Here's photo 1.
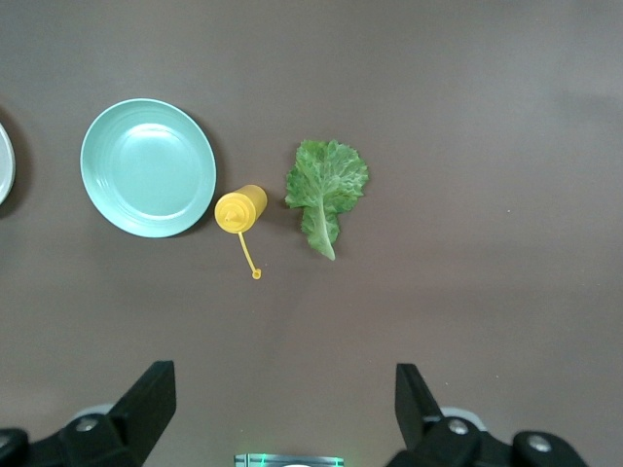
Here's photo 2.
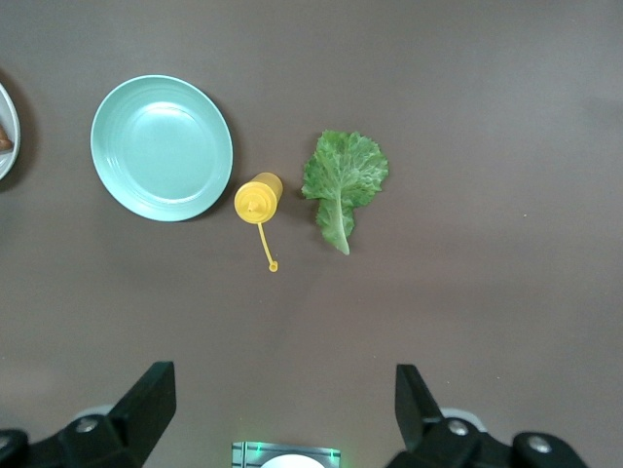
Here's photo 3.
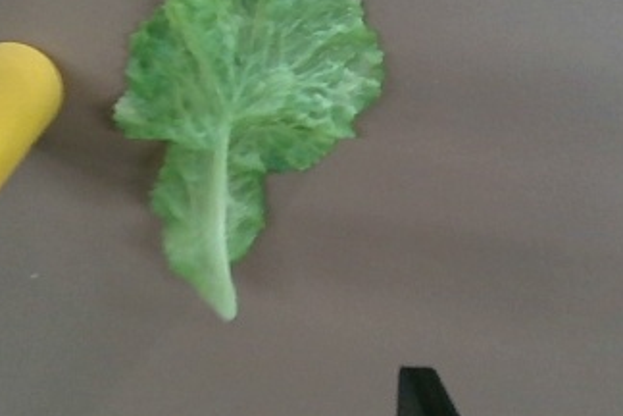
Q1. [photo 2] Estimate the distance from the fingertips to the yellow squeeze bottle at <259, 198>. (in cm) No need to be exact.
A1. 27

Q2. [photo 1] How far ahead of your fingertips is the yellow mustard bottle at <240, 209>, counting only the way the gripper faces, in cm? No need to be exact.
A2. 27

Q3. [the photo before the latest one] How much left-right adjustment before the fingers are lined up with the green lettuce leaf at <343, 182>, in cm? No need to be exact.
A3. 6 to the right

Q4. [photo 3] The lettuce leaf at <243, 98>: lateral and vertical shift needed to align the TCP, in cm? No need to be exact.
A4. 1 to the right, 5 up

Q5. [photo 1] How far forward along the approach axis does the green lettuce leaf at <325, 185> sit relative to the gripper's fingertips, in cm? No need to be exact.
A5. 40

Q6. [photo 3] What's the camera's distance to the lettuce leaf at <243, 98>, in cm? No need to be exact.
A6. 34

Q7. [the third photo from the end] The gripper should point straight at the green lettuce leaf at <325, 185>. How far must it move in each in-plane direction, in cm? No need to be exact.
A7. 3 to the right, 9 up

